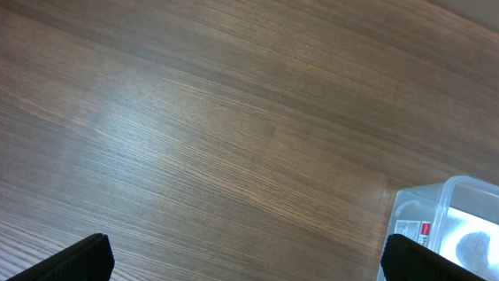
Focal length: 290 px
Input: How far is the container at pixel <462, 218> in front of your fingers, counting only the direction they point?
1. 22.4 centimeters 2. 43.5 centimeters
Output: 1.
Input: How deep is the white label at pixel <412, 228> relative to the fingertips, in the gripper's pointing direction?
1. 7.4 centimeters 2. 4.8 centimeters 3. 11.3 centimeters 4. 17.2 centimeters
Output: 4.
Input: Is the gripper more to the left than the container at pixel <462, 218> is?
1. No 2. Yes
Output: 2.
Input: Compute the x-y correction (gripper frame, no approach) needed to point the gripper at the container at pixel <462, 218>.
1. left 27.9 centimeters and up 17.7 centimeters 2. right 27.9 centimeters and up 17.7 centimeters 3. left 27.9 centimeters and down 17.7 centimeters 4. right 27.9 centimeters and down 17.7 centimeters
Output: 4.
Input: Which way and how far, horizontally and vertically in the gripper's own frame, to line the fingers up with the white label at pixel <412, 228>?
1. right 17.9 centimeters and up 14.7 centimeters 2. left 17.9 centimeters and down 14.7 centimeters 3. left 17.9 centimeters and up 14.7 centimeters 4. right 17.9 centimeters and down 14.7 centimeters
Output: 4.
